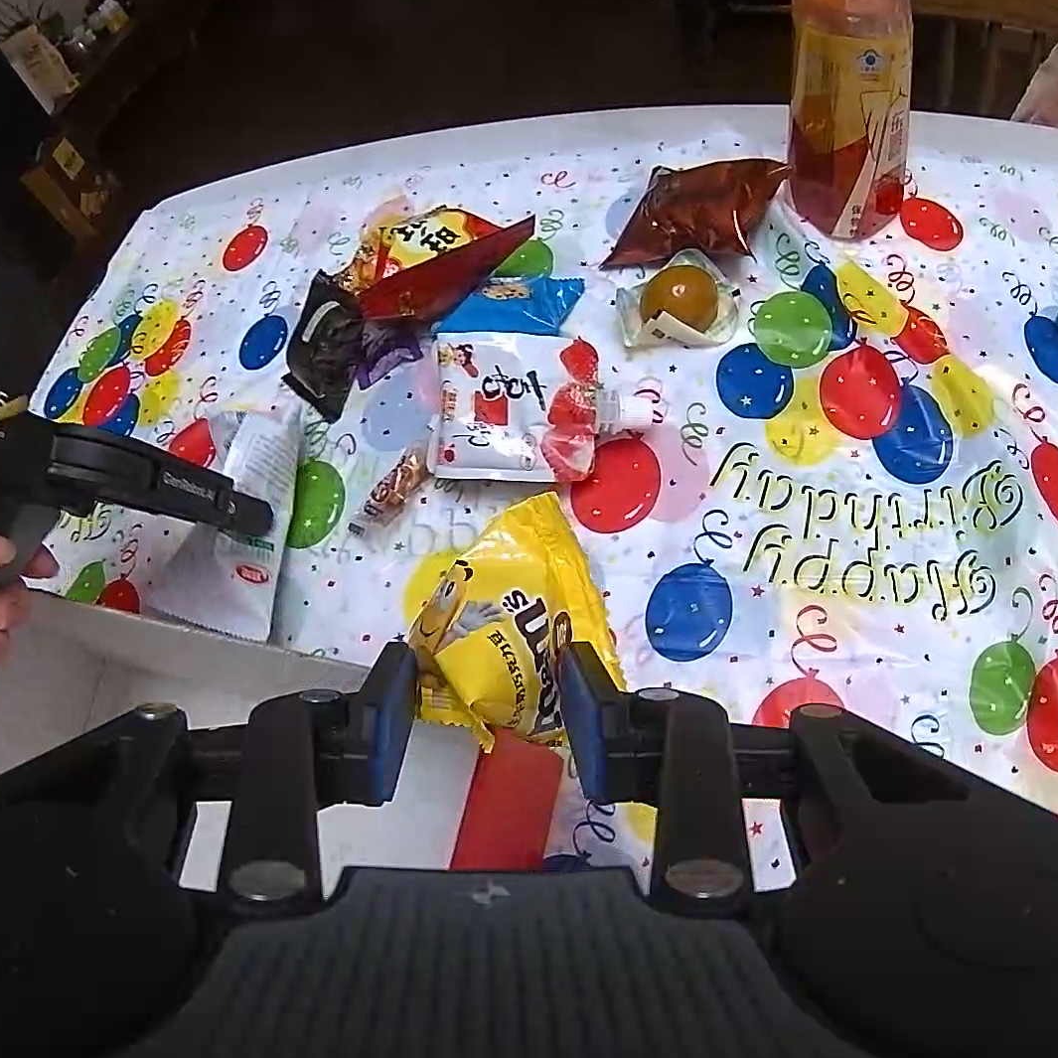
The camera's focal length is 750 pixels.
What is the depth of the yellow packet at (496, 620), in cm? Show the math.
Physical size ≈ 4.2 cm
Edge pixels: (467, 550), (547, 744)
Size in pixels = √((547 - 467)² + (744 - 550)²) = 210 px
Depth = focal length × physical size / size in pixels = 750 × 4.2 / 210 = 15.0 cm
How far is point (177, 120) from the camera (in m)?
2.294
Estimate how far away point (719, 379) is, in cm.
36.7
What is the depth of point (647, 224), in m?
0.398
